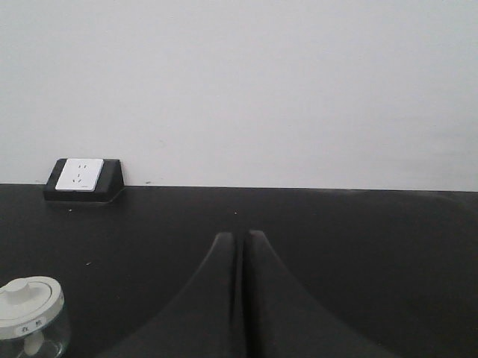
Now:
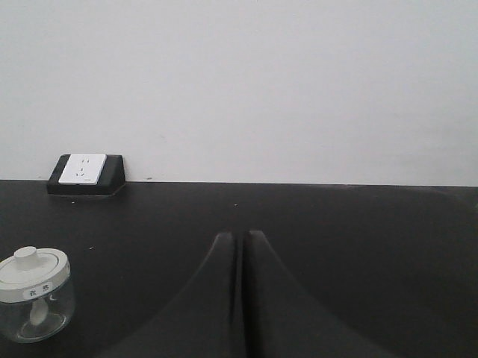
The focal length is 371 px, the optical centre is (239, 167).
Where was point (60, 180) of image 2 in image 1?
[57, 187]
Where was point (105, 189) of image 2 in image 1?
[103, 195]
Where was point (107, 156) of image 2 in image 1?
[105, 160]
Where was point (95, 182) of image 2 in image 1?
[92, 188]
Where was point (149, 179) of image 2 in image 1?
[148, 183]
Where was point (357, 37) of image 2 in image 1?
[363, 39]
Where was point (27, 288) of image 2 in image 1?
[19, 325]
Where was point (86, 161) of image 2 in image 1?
[83, 166]
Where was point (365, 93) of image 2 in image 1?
[370, 97]
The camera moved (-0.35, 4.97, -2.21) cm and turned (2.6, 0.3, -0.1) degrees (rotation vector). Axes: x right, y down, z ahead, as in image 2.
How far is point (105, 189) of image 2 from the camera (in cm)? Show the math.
Match in image 1: (103, 195)
Lens distortion: small
Without the rotation = (103, 195) rotated by (-2.6, -0.3, 0.1) degrees = (100, 212)
Disparity in y = 212 - 189 = 23 px
Pixels from centre = 212 - 167 = 45 px
Depth = (focal length · move down - pixels from centre · move ahead) / disparity = (371 · 4.97 - 45 · (-2.21)) / 23 = (1843.87 - (-99.45)) / 23 = 1943.32 / 23 = 84.5 cm
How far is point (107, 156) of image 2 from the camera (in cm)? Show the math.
Match in image 1: (105, 160)
Lens distortion: small
Without the rotation = (105, 160) rotated by (-2.6, -0.3, 0.1) degrees = (103, 177)
Disparity in y = 177 - 156 = 21 px
Pixels from centre = 177 - 167 = 10 px
Depth = (focal length · move down - pixels from centre · move ahead) / disparity = (371 · 4.97 - 10 · (-2.21)) / 21 = (1843.87 - (-22.1)) / 21 = 1865.97 / 21 = 88.9 cm
